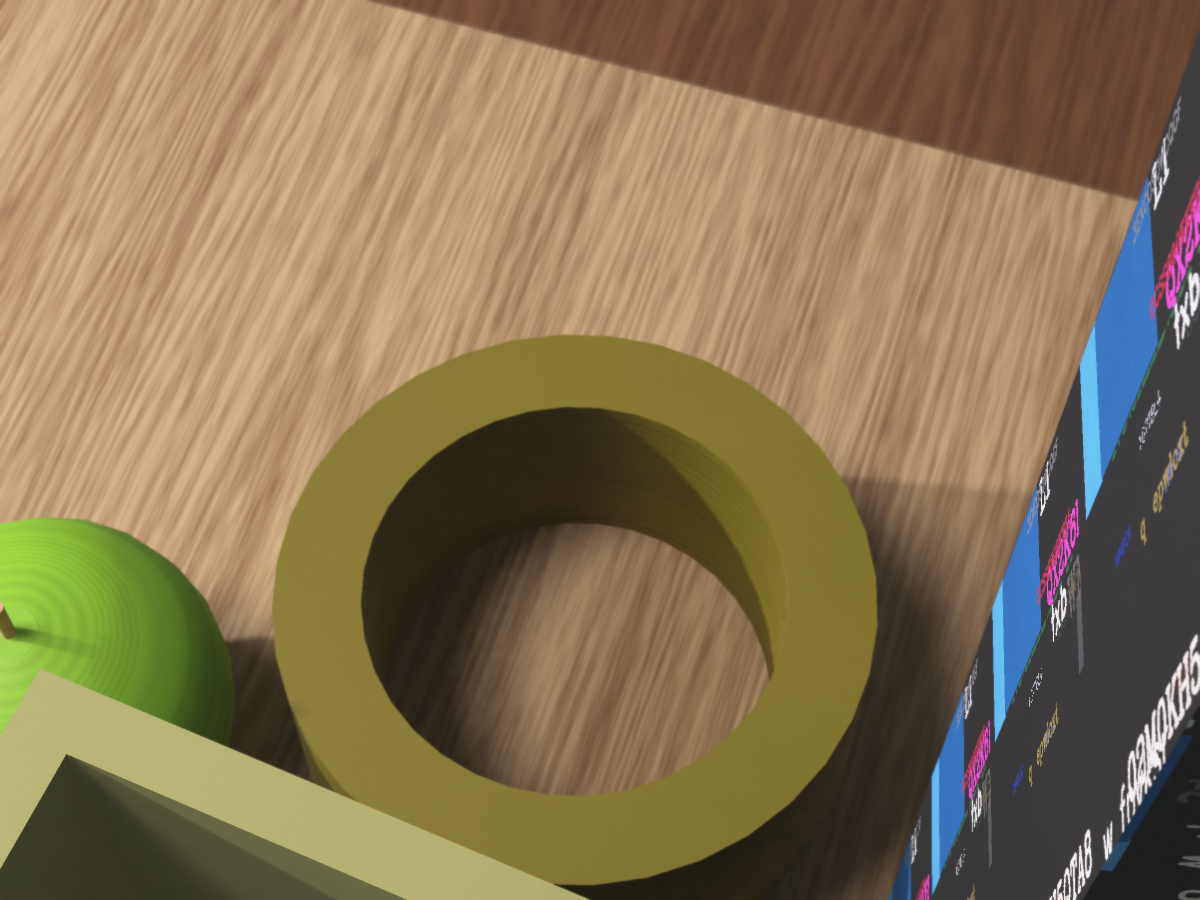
is pixel 878,106 behind pixel 697,780 depth-wise
[A] Yes
[B] No
[A]
How far is pixel 697,780 from pixel 1132,411?
[A] 18.1 centimetres
[B] 8.7 centimetres
[A]
Ranking pixel 1132,411 and pixel 112,826 by distance from the camera, which comes out farther?
[A] pixel 1132,411
[B] pixel 112,826
[B]
